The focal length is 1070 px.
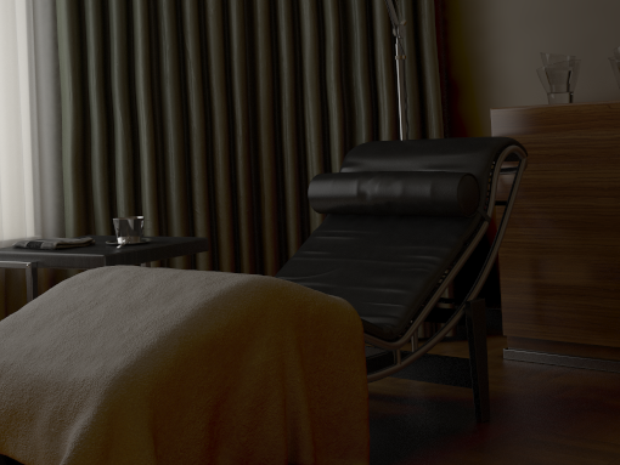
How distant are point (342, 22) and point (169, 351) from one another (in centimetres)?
238

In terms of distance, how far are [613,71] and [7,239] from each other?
2302mm

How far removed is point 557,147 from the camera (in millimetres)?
3747

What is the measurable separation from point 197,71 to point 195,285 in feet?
6.17

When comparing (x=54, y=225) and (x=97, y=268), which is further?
(x=54, y=225)

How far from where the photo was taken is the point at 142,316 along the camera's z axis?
2375 mm

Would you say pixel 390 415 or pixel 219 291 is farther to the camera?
pixel 390 415

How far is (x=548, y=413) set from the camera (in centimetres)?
324

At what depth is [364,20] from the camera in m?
4.24

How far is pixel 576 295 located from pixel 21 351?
206 cm

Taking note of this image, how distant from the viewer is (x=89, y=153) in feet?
13.9

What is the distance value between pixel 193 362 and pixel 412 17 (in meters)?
2.38

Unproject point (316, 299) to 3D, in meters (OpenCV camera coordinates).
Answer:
(0.01, 0.16, 2.60)

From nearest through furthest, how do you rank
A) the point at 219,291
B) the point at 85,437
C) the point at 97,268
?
the point at 85,437 < the point at 219,291 < the point at 97,268

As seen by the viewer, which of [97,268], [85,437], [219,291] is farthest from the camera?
[97,268]

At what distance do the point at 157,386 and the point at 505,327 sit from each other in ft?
6.63

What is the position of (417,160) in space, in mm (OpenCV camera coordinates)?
(336, -227, 3406)

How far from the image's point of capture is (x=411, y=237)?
324cm

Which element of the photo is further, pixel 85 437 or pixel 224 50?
pixel 224 50

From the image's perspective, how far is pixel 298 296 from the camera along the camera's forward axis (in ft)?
8.34

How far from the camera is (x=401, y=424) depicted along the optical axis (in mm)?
3164

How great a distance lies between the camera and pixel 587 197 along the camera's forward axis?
3.70 m

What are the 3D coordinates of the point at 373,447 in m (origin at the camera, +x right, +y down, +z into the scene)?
(0.16, 0.56, 2.95)
